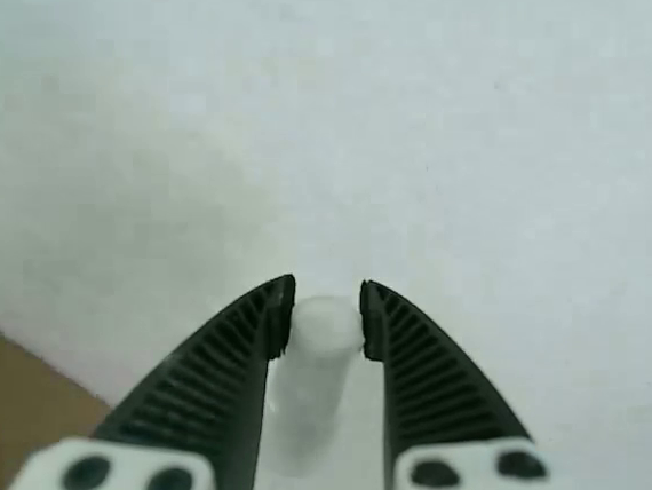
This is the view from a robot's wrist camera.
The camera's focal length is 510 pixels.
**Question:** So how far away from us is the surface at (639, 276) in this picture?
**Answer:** 20.4 centimeters

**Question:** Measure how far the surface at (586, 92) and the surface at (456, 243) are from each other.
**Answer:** 7.2 centimeters

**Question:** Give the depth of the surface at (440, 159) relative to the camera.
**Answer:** 19.5 centimeters

